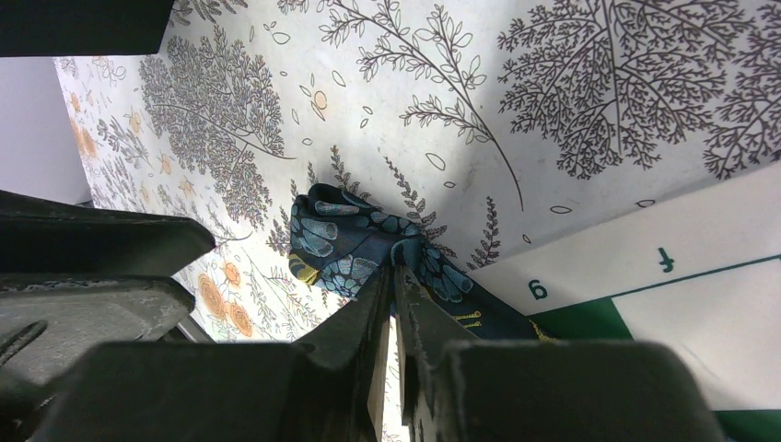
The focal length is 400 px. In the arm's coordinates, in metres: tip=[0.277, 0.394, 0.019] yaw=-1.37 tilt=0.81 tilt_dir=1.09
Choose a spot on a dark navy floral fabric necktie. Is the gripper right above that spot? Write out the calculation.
Dark navy floral fabric necktie: pixel (351, 239)
Spot straight below the gripper: (413, 261)
Gap right in the image ≈ -0.013 m
Gap up in the image ≈ 0.013 m
Image right, in the arm's axes = (cos(yaw), sin(yaw)) = (cos(-1.37), sin(-1.37)) = (0.199, -0.980)
Image up, in the arm's axes = (-sin(yaw), cos(yaw)) = (0.980, 0.199)
Move = gap right · image right + gap up · image up = -0.013 · (0.199, -0.980) + 0.013 · (0.980, 0.199) = (0.010, 0.015) m
New position = tip + move = (0.277, 0.394) + (0.010, 0.015) = (0.287, 0.409) m
Distance to move = √(0.010² + 0.015²) = 0.018 m
Lined up (within 0.02 m)? 0.018 < 0.02, so yes
